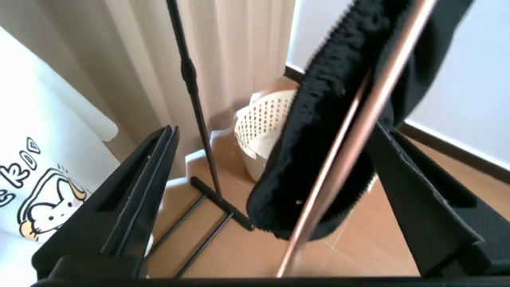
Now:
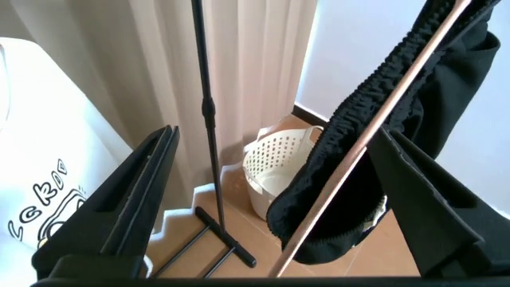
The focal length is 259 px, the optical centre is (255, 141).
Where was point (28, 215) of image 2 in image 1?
[0, 200]
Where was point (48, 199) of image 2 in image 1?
[20, 181]
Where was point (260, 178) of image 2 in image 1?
[253, 143]
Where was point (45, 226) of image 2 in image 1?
[24, 209]
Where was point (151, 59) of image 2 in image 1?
[122, 21]
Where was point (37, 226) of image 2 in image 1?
[13, 209]
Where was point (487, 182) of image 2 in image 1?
[481, 131]
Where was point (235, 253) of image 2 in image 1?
[234, 218]
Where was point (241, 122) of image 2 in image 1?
[230, 87]
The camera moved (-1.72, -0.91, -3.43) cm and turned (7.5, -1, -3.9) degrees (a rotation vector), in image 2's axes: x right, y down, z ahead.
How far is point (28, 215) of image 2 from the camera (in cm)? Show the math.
In image 1: (0, 200)
Lens distortion: too large to triangulate
Depth by eye ≈ 40.9 cm
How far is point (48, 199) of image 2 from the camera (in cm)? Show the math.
In image 1: (20, 181)
Lens distortion: too large to triangulate
Depth by eye ≈ 42.9 cm
